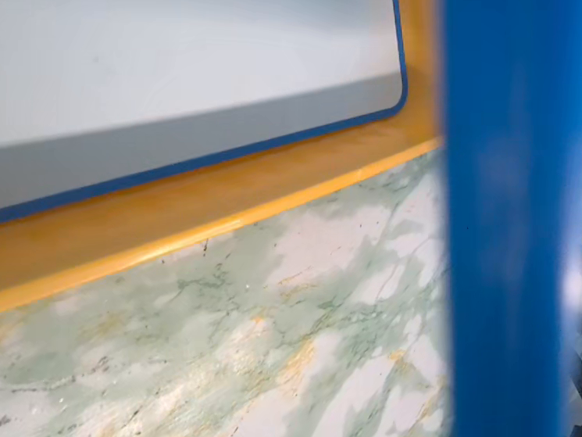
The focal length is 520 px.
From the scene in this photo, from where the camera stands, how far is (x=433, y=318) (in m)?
0.503

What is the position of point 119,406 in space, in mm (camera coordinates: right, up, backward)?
(-83, -92, -351)

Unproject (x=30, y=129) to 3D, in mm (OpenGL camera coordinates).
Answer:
(-111, 41, -294)

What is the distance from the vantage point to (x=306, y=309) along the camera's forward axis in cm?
41.5

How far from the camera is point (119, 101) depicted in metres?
0.312

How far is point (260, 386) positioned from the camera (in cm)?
40.2

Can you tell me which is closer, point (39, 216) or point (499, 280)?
point (499, 280)

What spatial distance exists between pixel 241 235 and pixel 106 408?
107 mm

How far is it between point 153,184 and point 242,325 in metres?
0.110

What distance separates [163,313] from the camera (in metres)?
0.356

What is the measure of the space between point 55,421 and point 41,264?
0.359 ft

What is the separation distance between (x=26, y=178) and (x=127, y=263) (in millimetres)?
69

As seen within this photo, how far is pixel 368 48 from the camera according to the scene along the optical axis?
1.328 feet

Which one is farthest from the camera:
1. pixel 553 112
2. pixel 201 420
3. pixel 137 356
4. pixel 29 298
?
pixel 201 420

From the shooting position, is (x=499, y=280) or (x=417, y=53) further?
(x=417, y=53)

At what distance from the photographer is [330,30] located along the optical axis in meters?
0.382

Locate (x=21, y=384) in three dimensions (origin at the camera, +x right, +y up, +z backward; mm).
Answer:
(-117, -70, -323)

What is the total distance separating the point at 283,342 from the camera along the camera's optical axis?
40.8 centimetres

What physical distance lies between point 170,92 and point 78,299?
109 mm

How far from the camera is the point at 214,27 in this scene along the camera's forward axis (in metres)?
0.334

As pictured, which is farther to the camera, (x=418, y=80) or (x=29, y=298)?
(x=418, y=80)

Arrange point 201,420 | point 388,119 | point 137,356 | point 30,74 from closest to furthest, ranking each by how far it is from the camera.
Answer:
point 30,74
point 137,356
point 201,420
point 388,119

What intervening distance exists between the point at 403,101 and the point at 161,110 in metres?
0.194
